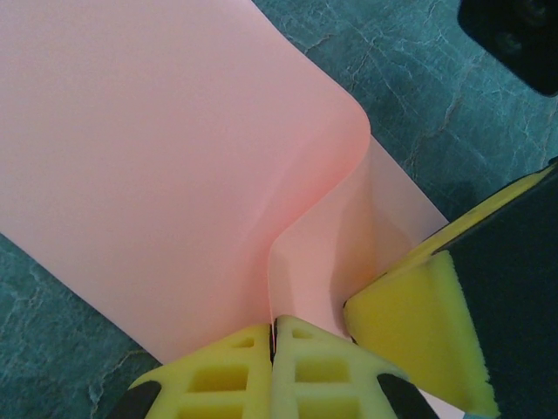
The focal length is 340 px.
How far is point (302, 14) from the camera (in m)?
0.12
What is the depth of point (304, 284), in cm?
10.2
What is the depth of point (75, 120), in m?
0.09
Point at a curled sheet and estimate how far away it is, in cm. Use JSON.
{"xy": [194, 178], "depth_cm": 9.5}
